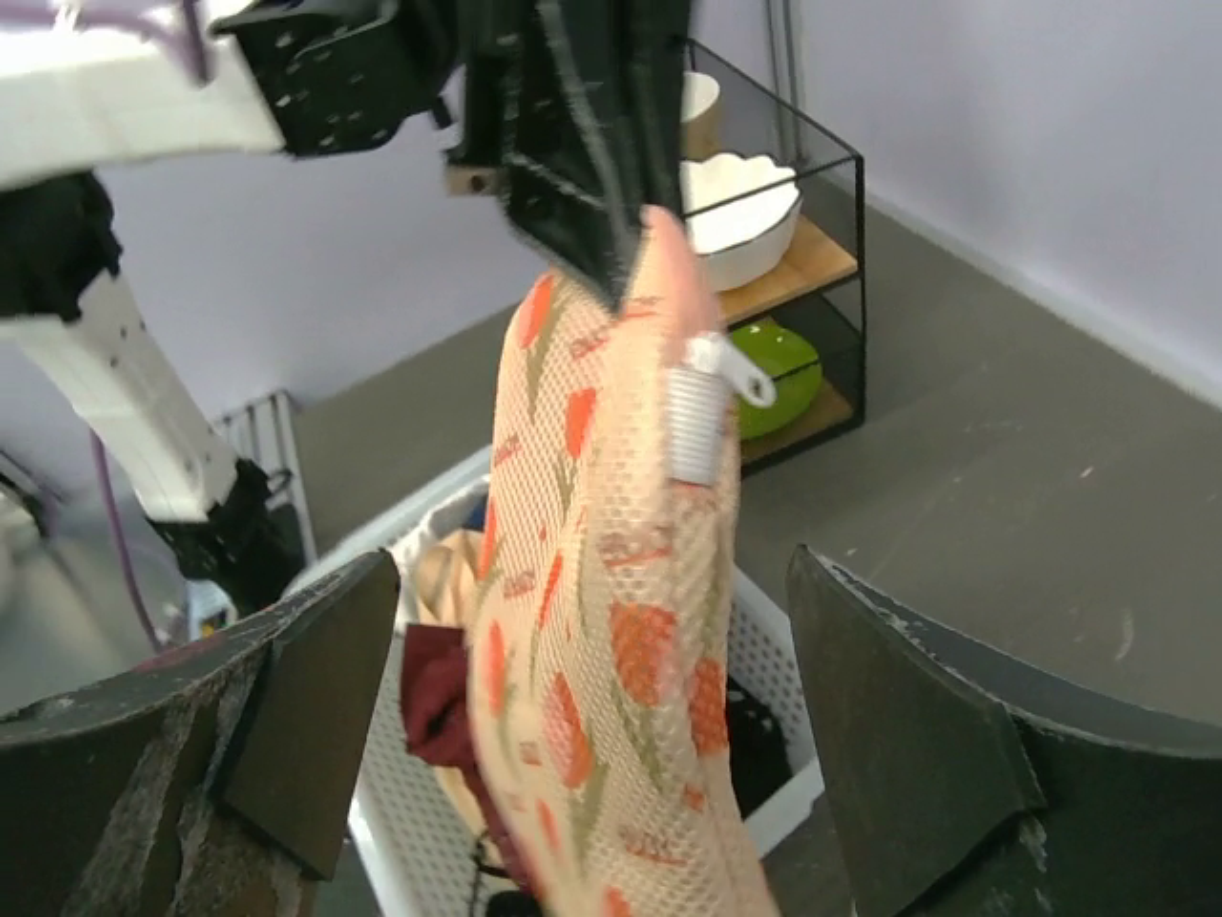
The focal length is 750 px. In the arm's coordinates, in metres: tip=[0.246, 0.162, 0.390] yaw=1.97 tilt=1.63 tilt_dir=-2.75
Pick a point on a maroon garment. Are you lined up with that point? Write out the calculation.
Maroon garment: pixel (430, 682)
Spot straight below the gripper: (602, 590)
Gap right in the picture ~ -0.167 m
Gap up in the picture ~ 0.128 m (as if seen from straight overhead; perspective puts the point's pixel below the landing spot)
Picture right, in the arm's axes = (cos(yaw), sin(yaw)) = (cos(1.97), sin(1.97)) = (-0.389, 0.921)
Picture up, in the arm's axes = (-sin(yaw), cos(yaw)) = (-0.921, -0.389)
Move = gap right * picture right + gap up * picture up = -0.167 * (-0.389, 0.921) + 0.128 * (-0.921, -0.389) = (-0.053, -0.204) m
Goal = tip + move = (0.246, 0.162) + (-0.053, -0.204) = (0.193, -0.042) m
Length of the move = sqrt((-0.053)**2 + (-0.204)**2) = 0.211 m
Lined up (within 0.02 m)? 0.211 >= 0.02, so no
